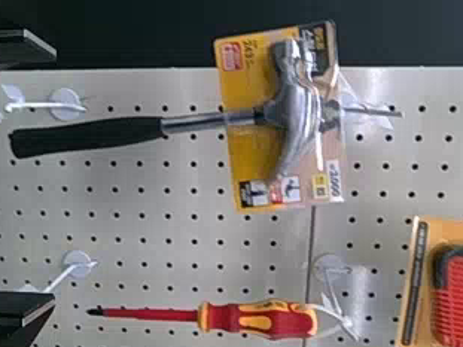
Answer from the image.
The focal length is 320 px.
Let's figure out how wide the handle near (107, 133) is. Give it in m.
0.022 m

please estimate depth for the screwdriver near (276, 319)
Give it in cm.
26.6 cm

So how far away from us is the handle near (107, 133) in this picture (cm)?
26.2 cm

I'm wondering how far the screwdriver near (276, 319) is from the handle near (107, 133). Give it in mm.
207 mm

